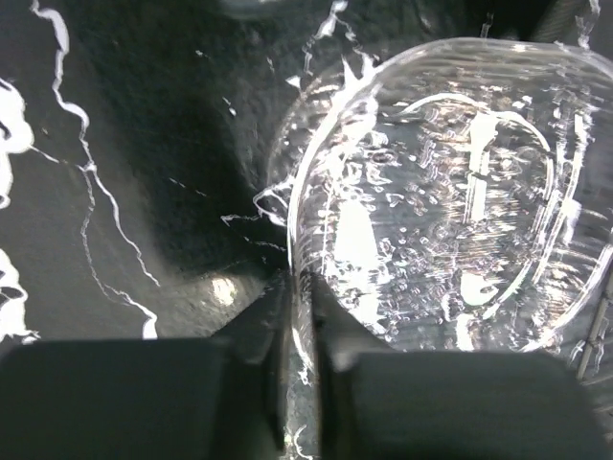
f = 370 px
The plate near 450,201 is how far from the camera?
around 0.156 m

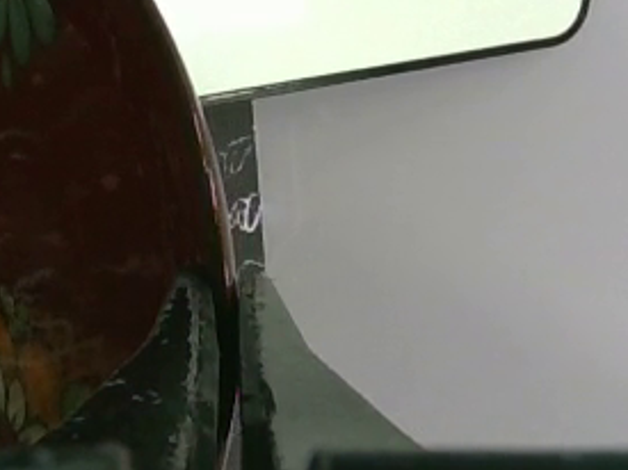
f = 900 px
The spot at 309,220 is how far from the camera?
around 0.621 m

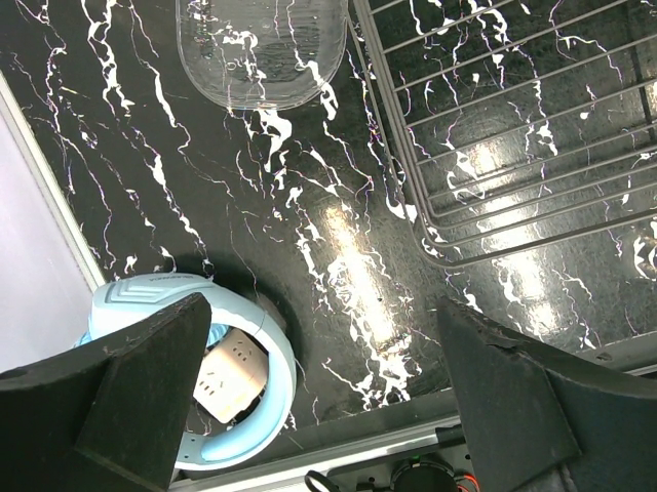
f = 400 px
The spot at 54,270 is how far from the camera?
around 0.433 m

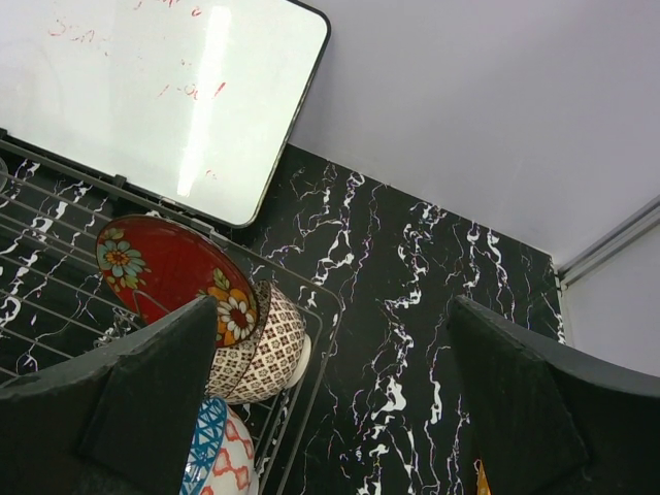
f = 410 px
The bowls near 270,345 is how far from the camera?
around 0.327 m

